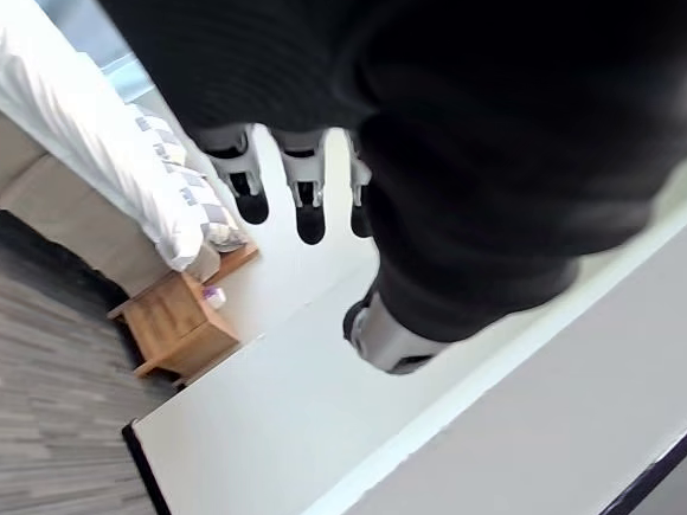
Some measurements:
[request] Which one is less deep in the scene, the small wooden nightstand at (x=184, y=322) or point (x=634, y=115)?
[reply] point (x=634, y=115)
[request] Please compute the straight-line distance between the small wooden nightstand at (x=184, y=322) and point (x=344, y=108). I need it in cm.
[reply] 182.6 centimetres
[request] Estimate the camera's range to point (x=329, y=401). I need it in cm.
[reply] 121.4 centimetres
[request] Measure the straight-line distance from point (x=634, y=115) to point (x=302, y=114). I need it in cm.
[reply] 5.0 centimetres
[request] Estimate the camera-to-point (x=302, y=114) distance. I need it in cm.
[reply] 6.7 centimetres
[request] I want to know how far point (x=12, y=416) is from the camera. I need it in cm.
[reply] 99.5 centimetres
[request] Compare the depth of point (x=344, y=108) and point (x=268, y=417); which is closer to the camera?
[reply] point (x=344, y=108)
